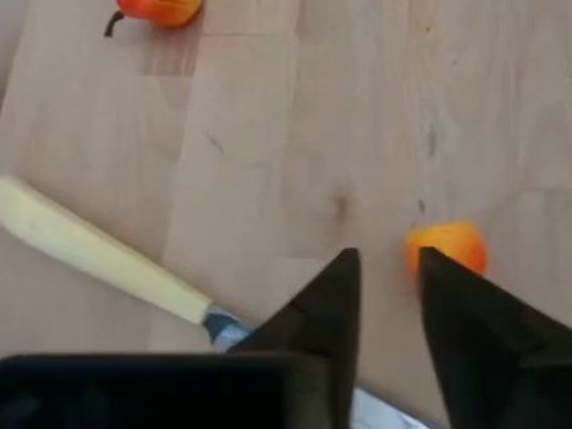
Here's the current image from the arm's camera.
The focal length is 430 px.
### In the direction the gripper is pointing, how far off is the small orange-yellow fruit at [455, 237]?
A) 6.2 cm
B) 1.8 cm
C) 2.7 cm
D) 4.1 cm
D) 4.1 cm

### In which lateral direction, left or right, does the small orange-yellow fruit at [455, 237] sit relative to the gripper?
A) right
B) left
A) right

